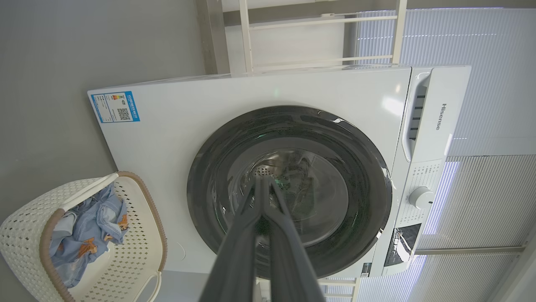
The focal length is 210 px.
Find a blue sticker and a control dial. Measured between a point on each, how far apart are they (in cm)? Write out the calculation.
Blue sticker: at (114, 104), depth ≈ 44.5 cm
Control dial: at (421, 197), depth ≈ 45.2 cm
Offset across the image ≈ 70.0 cm
Depth offset = 45.2 − 44.5 = 0.7 cm
Straight-line distance = √(offset across the image² + depth offset²) = √(70.0² + 0.7²) = 70.0 cm
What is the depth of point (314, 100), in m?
0.393
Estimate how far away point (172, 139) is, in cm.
46.3
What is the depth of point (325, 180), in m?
0.487
